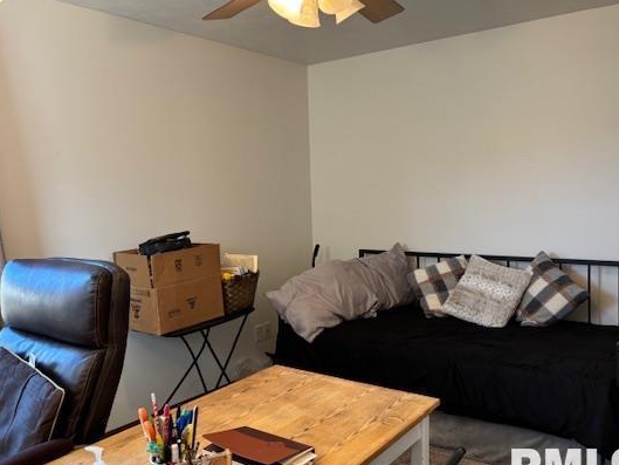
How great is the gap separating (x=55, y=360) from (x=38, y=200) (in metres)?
1.22

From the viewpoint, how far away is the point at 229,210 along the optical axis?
11.9 ft

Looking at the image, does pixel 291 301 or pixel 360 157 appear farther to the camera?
pixel 360 157

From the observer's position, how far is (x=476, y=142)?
3.52 m

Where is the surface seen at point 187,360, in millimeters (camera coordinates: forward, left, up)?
(3355, 749, -785)

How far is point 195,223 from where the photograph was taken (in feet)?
11.1

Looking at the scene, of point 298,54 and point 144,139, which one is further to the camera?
point 298,54

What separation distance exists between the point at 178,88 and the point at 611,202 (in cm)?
261

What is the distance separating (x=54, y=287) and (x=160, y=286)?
3.10 feet

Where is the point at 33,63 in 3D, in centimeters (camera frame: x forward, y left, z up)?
(259, 131, 80)

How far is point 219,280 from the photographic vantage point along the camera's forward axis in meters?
2.94

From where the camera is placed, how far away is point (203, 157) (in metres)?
3.42

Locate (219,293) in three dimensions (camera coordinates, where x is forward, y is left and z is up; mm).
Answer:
(2948, 488, -330)

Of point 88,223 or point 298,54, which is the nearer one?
point 88,223

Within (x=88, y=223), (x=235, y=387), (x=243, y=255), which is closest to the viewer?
(x=235, y=387)

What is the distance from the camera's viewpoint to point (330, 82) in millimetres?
4144

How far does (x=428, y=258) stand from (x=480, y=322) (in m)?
0.79

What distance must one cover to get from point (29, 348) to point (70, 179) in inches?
47.5

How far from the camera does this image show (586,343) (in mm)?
2635

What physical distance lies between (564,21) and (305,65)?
6.10 ft

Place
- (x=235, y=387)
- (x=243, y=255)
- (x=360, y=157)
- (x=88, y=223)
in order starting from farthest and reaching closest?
(x=360, y=157) > (x=243, y=255) > (x=88, y=223) > (x=235, y=387)

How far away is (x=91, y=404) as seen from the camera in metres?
1.59

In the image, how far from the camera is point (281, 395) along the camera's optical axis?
1.62m
